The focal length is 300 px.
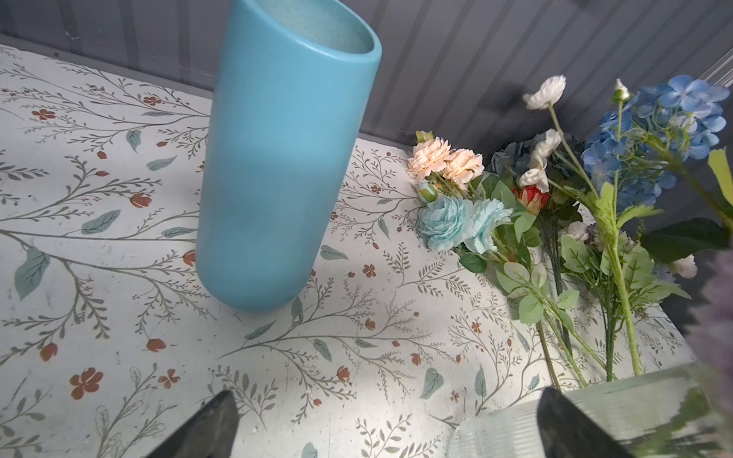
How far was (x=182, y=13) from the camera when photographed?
0.387m

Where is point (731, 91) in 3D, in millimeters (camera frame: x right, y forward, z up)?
(688, 526, 242)

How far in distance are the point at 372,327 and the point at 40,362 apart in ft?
0.774

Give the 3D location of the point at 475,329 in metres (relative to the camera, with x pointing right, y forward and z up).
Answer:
(0.130, 0.350, -0.112)

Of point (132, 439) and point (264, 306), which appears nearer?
point (132, 439)

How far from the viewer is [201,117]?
0.392 metres

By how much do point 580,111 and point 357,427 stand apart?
657 millimetres

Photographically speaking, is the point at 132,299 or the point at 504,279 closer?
the point at 132,299

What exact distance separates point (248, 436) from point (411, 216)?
11.83 inches

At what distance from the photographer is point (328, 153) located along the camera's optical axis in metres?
0.168

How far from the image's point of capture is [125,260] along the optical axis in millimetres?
263

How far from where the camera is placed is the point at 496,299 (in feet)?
1.286

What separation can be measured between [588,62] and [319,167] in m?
0.575

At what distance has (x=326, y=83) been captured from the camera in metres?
0.138

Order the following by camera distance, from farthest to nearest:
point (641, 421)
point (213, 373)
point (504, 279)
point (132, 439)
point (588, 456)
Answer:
point (504, 279)
point (213, 373)
point (132, 439)
point (641, 421)
point (588, 456)

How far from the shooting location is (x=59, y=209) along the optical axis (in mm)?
268

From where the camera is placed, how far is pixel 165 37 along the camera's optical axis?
0.403 meters

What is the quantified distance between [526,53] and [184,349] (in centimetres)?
58.0

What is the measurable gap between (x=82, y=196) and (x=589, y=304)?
2.113 ft

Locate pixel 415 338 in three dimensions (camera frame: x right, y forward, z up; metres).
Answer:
(0.053, 0.315, -0.107)

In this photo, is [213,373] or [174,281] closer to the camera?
[213,373]

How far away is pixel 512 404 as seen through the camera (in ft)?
1.013

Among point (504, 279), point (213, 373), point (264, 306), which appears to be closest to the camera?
point (213, 373)
